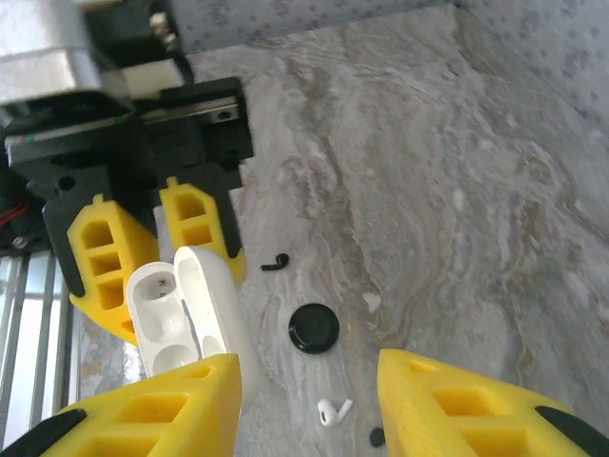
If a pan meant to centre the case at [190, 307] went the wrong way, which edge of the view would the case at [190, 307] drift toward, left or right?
Left.
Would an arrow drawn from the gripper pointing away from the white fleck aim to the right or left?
Left.
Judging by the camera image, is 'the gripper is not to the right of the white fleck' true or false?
True.
